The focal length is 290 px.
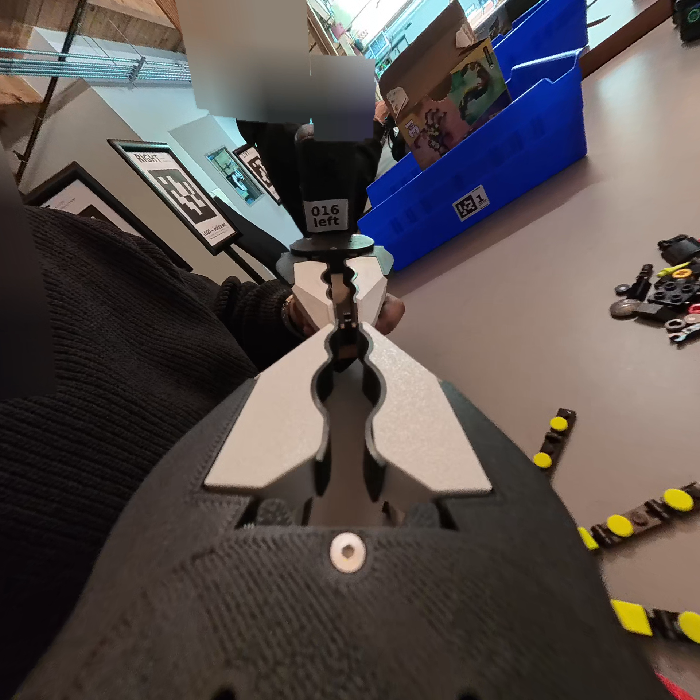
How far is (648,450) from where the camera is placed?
0.469 ft

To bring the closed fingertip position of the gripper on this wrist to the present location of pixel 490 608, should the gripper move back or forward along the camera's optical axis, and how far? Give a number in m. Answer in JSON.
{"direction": "back", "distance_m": 0.109}

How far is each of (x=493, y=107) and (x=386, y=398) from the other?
0.519 meters

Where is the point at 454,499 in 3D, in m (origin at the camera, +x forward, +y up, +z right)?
(0.063, -0.032, 0.022)

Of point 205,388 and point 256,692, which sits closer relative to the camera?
point 256,692

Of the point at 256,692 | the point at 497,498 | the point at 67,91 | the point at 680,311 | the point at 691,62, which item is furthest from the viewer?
the point at 67,91

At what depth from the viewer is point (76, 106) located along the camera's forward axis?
3038mm

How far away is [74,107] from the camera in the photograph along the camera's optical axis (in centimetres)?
303.7

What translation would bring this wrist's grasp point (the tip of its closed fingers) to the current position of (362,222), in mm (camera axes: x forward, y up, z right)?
(260, 165, 18)

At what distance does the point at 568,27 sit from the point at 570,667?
86.4 centimetres

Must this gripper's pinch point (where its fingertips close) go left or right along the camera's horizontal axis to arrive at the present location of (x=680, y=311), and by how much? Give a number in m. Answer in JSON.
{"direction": "right", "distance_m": 0.195}

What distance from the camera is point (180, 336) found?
29.1 centimetres

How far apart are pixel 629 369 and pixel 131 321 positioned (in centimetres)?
37.9

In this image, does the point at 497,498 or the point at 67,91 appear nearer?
the point at 497,498

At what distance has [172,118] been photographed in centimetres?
366.6

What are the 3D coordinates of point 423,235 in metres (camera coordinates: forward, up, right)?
(0.428, 0.167, 0.106)

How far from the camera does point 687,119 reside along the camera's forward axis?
28.4cm

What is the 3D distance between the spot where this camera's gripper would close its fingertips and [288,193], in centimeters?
110.9

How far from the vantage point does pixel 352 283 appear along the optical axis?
0.189 metres

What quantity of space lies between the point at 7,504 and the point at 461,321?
336mm

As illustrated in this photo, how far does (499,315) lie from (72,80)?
4.861 m

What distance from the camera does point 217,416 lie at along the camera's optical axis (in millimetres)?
82

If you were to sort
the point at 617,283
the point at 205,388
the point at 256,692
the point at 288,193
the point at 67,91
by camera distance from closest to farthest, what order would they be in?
the point at 256,692
the point at 617,283
the point at 205,388
the point at 288,193
the point at 67,91

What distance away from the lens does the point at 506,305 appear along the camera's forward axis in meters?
0.270

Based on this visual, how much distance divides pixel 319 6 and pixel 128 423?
6789 mm

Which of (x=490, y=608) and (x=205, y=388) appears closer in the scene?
(x=490, y=608)

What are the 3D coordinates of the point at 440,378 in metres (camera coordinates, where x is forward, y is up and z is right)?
(0.262, -0.025, 0.081)
